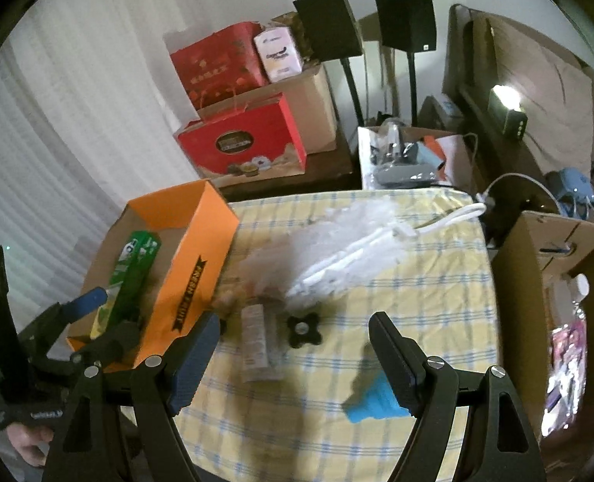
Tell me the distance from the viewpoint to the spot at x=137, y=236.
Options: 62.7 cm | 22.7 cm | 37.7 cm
37.7 cm
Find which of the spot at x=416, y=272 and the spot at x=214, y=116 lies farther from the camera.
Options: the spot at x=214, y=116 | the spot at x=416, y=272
the spot at x=214, y=116
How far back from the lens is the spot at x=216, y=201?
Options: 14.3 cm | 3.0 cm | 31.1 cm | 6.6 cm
31.1 cm
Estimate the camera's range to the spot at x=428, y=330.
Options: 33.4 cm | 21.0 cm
21.0 cm
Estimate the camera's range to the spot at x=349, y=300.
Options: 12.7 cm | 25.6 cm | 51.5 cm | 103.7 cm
25.6 cm
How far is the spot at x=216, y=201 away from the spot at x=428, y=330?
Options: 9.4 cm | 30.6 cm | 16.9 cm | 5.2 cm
30.6 cm
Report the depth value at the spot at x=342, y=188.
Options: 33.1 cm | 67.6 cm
67.6 cm
